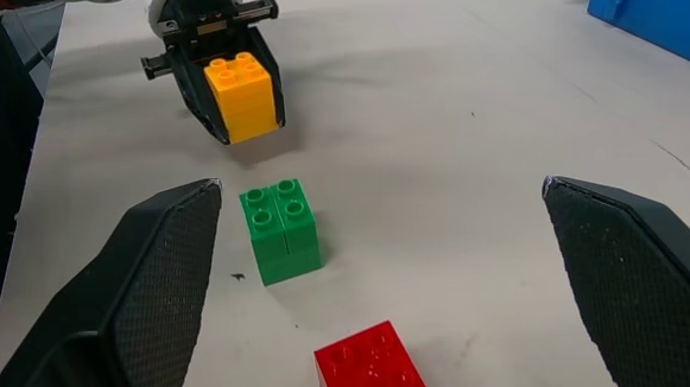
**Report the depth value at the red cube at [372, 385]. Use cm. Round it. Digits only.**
16

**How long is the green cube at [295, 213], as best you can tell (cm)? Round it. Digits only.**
4

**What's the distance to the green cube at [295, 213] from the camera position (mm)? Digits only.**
217

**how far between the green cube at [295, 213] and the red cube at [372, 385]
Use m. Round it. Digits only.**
0.08

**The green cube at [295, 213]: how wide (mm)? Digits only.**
14

